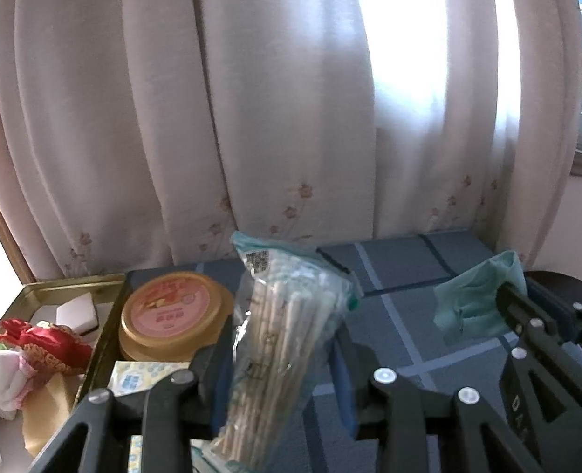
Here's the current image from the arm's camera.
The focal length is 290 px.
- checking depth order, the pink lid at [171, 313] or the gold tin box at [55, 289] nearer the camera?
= pink lid
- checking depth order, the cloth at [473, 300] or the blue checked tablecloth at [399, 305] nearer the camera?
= cloth
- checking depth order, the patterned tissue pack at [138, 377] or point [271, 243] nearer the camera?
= point [271, 243]
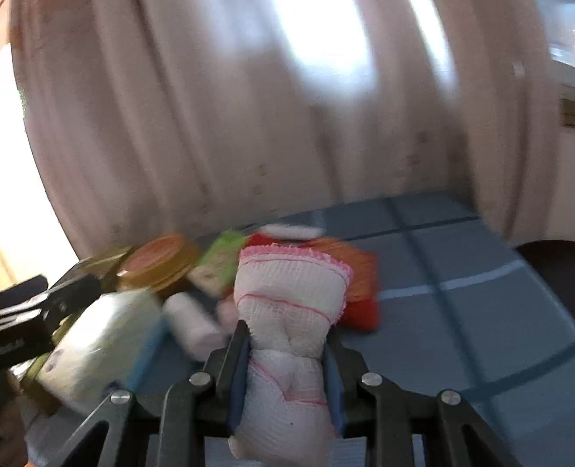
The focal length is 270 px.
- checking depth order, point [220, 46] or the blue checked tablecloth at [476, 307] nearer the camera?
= blue checked tablecloth at [476, 307]
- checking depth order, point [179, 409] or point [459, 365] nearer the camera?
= point [179, 409]
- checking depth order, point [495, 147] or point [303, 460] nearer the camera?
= point [303, 460]
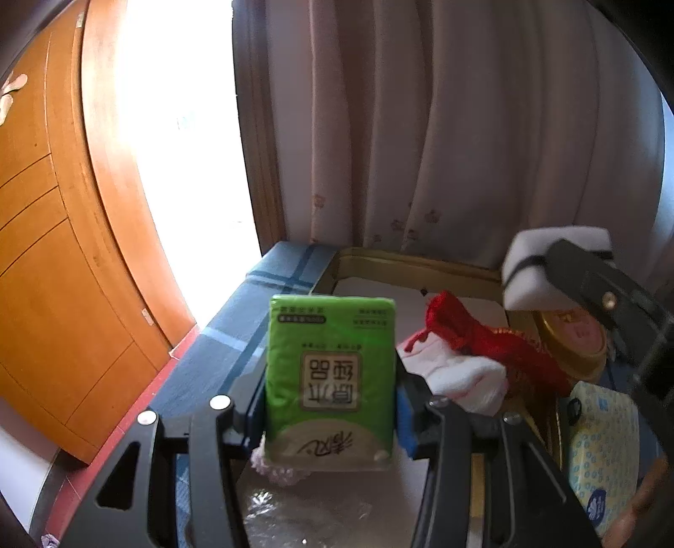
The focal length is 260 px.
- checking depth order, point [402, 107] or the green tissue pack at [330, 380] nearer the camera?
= green tissue pack at [330, 380]
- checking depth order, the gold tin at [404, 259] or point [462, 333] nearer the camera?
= point [462, 333]
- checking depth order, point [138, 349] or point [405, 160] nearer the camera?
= point [405, 160]
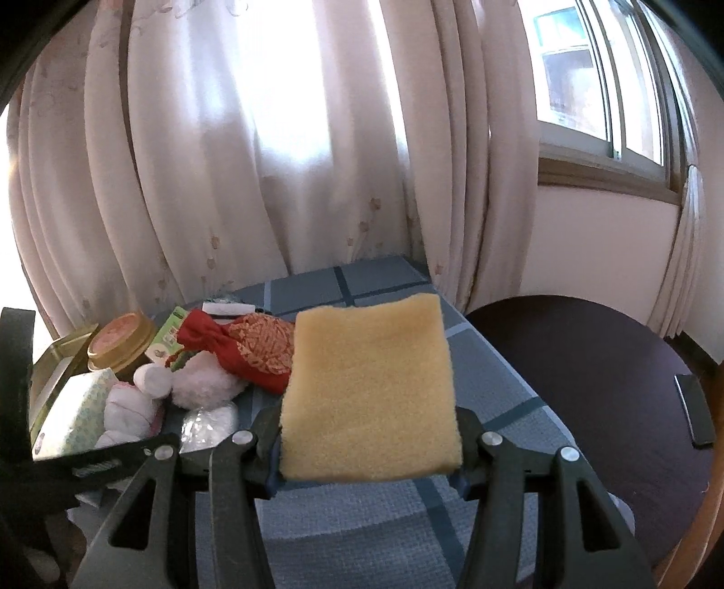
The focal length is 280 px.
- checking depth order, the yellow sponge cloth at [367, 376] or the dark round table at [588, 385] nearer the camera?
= yellow sponge cloth
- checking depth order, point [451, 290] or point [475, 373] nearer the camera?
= point [475, 373]
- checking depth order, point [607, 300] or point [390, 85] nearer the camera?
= point [390, 85]
